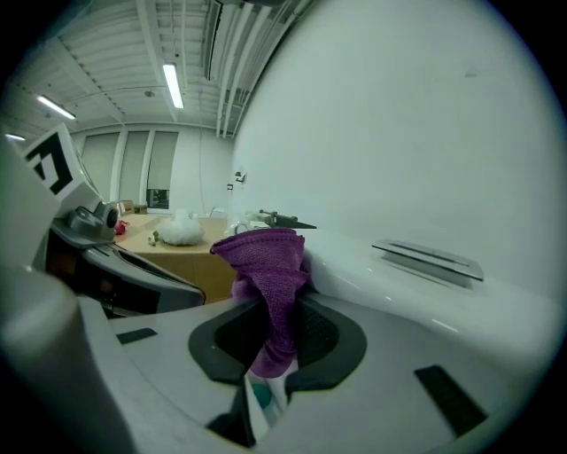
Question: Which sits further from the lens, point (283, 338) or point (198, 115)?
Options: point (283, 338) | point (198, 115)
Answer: point (198, 115)

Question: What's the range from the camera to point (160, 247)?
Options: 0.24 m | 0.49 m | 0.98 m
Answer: 0.24 m

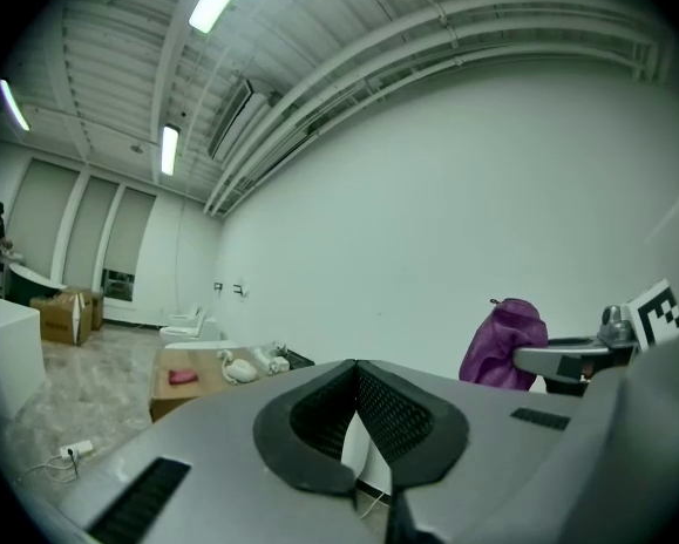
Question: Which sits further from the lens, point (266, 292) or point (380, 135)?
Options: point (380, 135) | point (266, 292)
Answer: point (266, 292)

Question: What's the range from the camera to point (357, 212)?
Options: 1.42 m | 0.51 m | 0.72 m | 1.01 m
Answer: 1.01 m

